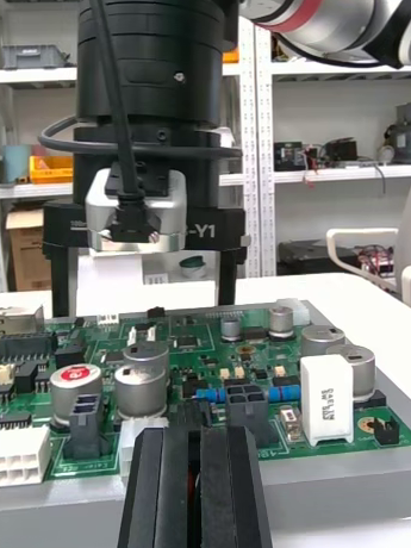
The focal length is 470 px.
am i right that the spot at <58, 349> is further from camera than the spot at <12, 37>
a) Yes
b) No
b

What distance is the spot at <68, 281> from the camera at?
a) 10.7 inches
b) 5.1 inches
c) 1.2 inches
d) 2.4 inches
a

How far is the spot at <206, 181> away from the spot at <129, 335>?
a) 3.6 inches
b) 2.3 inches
a

